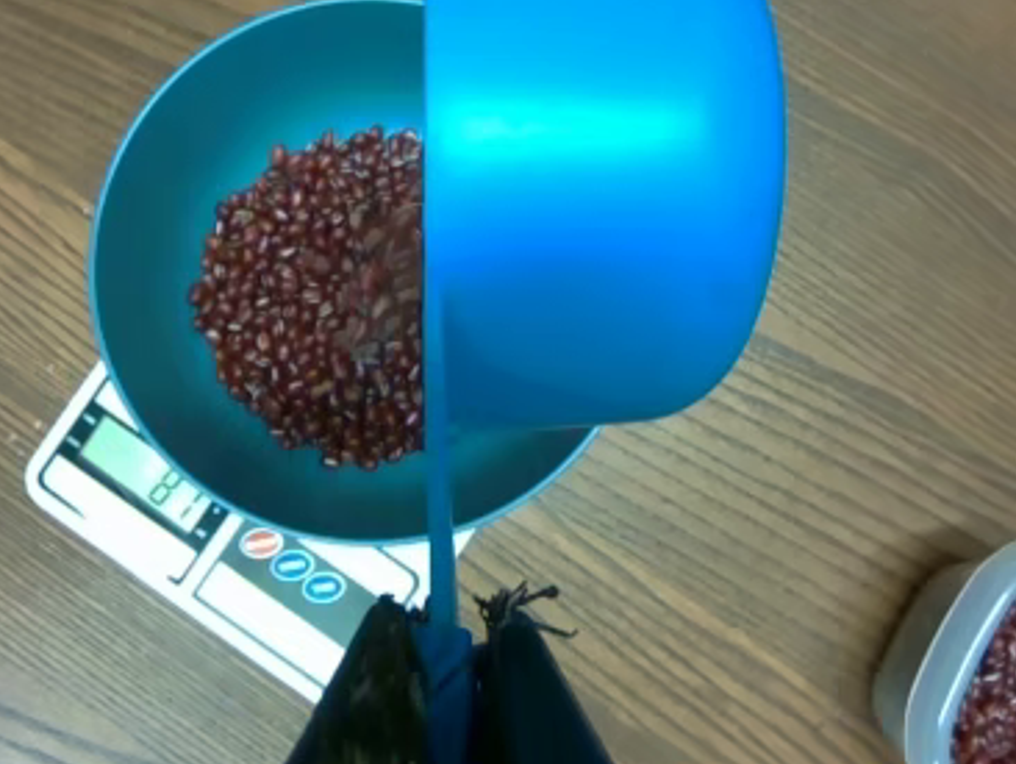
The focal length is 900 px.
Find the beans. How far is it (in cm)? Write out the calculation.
Pixel: (301, 329)
Edges: (305, 148), (305, 448)
Size in the image = 448 − 148 = 300 px
Real size ≈ 10.8 cm
Distance = focal length × real size / size in the image = 900 × 10.8 / 300 = 32.4 cm
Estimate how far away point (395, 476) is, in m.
0.31
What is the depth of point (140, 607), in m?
0.35
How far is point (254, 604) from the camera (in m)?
0.34
